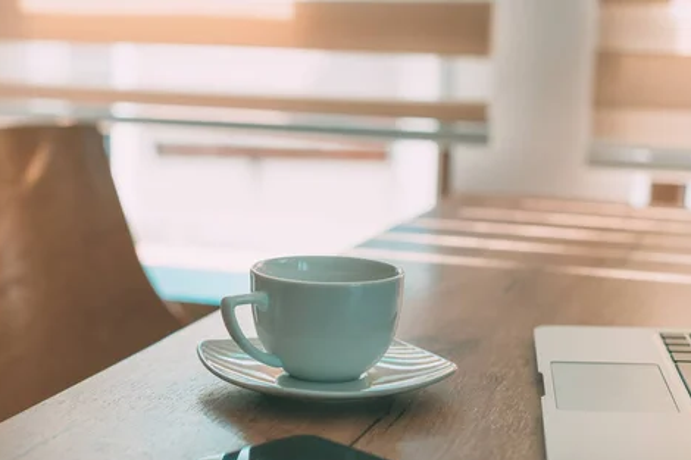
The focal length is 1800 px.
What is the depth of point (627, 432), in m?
0.839
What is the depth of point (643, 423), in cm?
85.0
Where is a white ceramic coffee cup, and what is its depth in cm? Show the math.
Position in the image: (319, 315)
Endpoints: (224, 319), (399, 310)
Size in the image = √((399 − 224)² + (319 − 310)²) = 175 px
Real size ≈ 8.8 cm
Depth = focal length × real size / size in the image = 1800 × 8.8 / 175 = 90.5 cm
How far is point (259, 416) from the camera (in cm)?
88.2
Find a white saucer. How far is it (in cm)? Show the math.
Position in the image: (368, 387)
Endpoints: (200, 360), (453, 372)
Size in the image = √((453 − 200)² + (372 − 360)²) = 253 px
Real size ≈ 13.0 cm
Depth = focal length × real size / size in the image = 1800 × 13.0 / 253 = 92.5 cm
